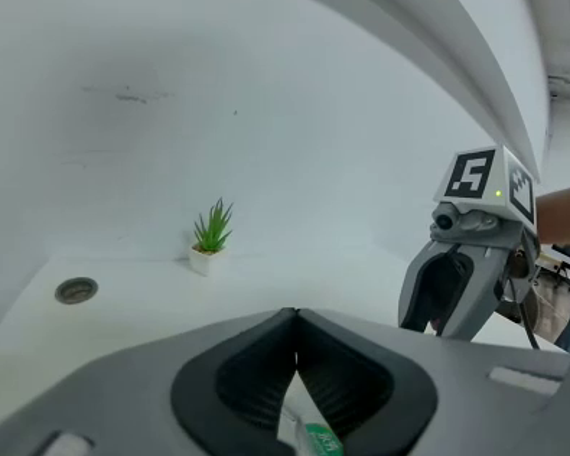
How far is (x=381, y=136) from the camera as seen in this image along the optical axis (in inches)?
20.41

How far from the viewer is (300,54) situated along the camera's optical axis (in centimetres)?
35.6

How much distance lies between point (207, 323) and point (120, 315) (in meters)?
0.121

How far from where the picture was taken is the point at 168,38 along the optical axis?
10.12 inches

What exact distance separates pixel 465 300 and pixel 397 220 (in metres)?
0.588

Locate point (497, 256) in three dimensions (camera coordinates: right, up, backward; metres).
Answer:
(0.177, -0.029, -0.138)

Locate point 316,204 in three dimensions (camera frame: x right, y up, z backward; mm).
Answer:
(74, 56, -504)

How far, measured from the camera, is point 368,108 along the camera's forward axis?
471 millimetres

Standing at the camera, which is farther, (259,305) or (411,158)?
(411,158)

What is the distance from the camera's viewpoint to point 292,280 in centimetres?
41.7

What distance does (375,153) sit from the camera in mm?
530

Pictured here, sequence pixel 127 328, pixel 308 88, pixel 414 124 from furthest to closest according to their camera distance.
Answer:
pixel 414 124
pixel 308 88
pixel 127 328

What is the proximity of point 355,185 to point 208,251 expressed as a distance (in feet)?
1.269

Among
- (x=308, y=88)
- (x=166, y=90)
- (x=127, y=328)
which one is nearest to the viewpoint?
(x=127, y=328)

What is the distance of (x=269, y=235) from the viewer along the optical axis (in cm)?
47.9

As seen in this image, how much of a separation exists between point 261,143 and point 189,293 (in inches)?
11.62

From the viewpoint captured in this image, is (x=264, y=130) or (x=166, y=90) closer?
(x=166, y=90)

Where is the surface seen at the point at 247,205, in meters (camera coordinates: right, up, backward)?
(-0.075, 0.044, -0.431)

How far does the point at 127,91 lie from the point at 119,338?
0.356 metres

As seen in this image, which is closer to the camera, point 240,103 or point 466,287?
point 466,287

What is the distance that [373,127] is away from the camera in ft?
1.627

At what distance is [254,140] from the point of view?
1.275 ft

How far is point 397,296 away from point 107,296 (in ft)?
1.681
